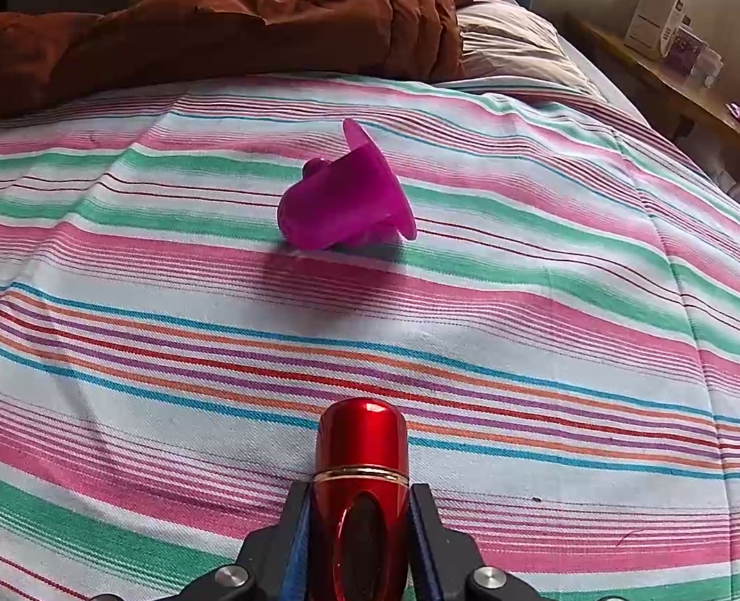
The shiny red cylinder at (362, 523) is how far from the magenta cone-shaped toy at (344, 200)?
112 mm.
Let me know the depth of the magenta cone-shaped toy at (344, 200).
157 mm.
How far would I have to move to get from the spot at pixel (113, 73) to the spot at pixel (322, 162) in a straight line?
231 mm.
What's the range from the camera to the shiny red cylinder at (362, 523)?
94 mm.
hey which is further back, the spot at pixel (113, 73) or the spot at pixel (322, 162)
The spot at pixel (113, 73).
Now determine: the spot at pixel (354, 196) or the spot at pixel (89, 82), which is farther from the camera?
The spot at pixel (89, 82).
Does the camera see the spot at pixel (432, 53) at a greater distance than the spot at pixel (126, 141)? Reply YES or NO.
YES.
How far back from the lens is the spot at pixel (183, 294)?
154 mm.
